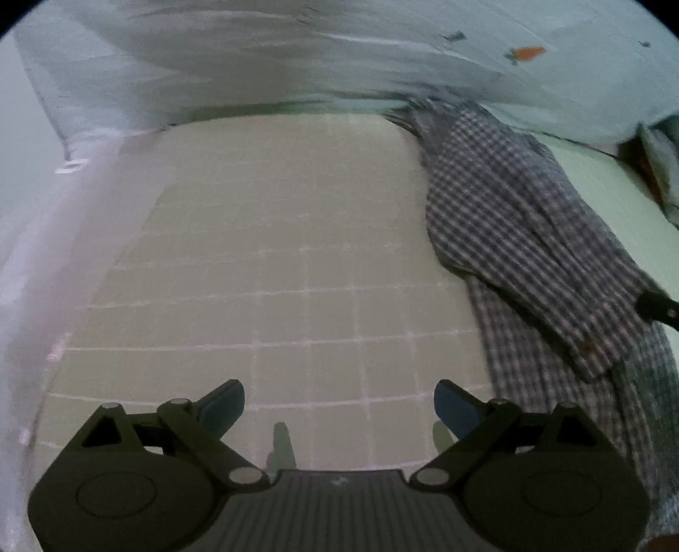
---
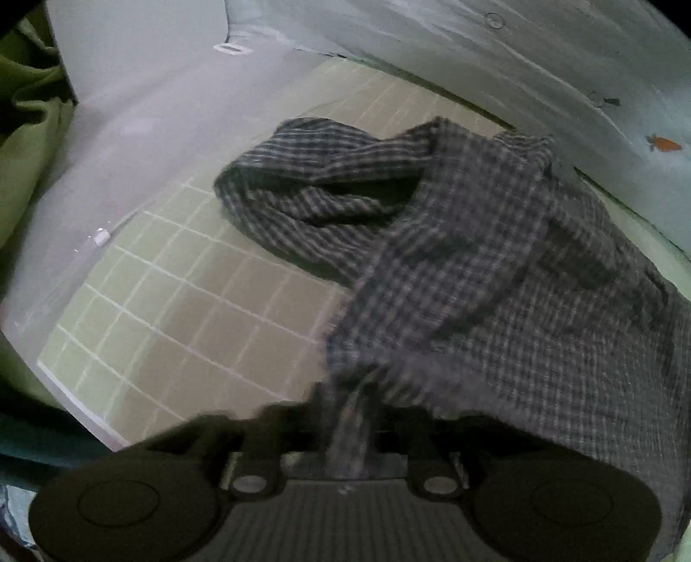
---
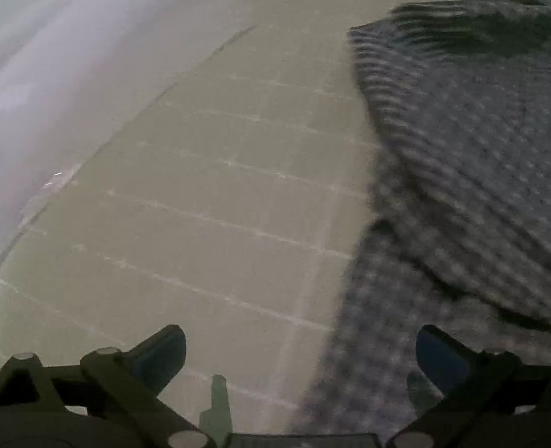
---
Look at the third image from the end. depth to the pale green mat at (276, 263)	0.283 metres
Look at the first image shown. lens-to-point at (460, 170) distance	0.321 metres
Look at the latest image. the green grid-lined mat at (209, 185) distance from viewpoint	0.266 metres
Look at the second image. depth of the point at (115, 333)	0.201 metres
